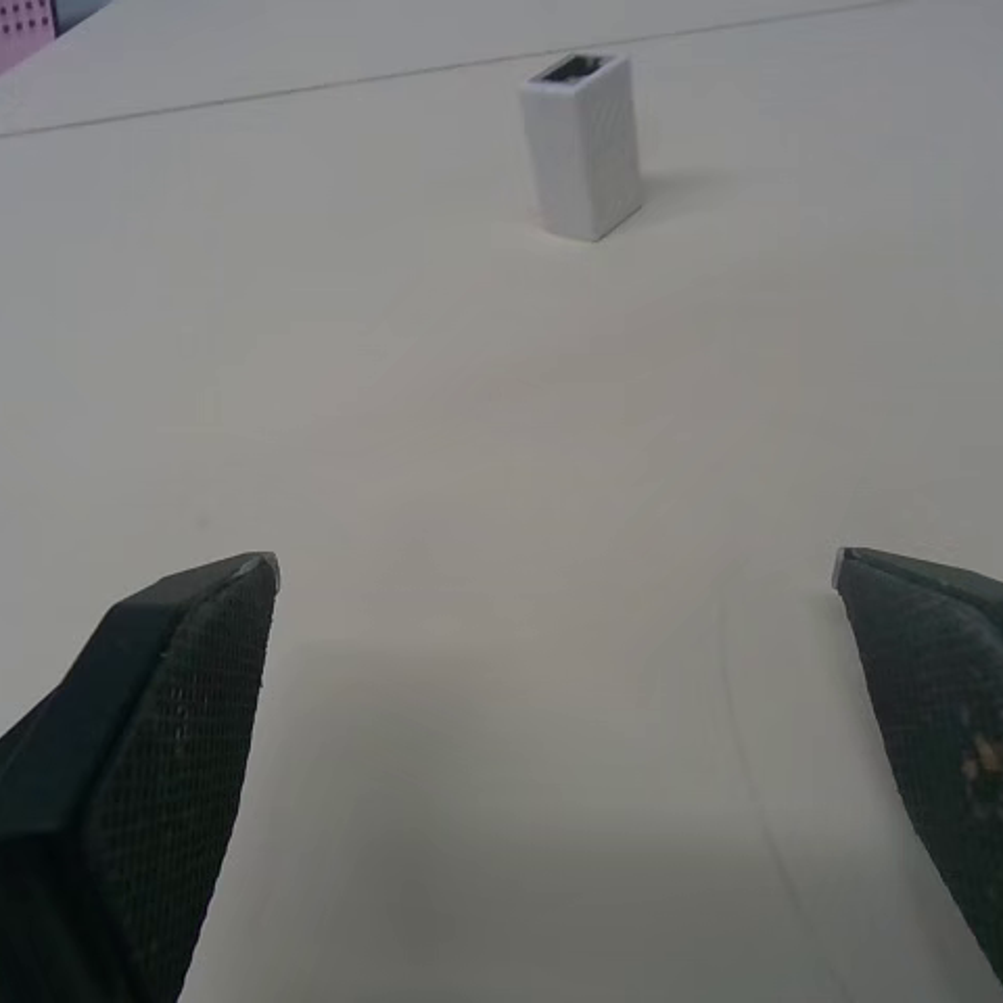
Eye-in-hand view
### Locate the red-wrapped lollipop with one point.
red-wrapped lollipop not found

### Give your best guess for how wide the white coupler is. In centimetres, please. A rough figure will do. Leave out the unit.
3

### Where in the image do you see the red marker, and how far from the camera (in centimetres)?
no red marker in this image

